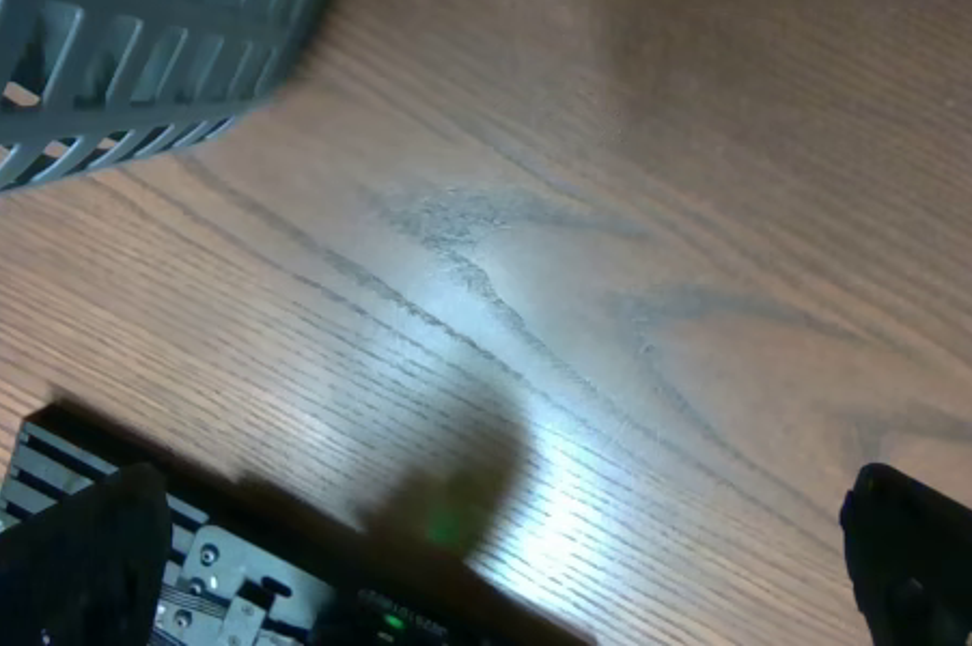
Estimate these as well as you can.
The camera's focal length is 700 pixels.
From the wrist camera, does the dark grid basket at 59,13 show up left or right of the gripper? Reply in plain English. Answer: Relative to the gripper, the dark grid basket at 59,13 is on the left.
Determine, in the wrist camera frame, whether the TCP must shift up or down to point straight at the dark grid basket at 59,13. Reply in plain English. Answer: For pointing at the dark grid basket at 59,13, the required shift in the wrist image is up.
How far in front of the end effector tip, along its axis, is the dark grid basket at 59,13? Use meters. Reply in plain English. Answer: Measured along the approach axis, the fingertips are short of the dark grid basket at 59,13 by 0.090 m.
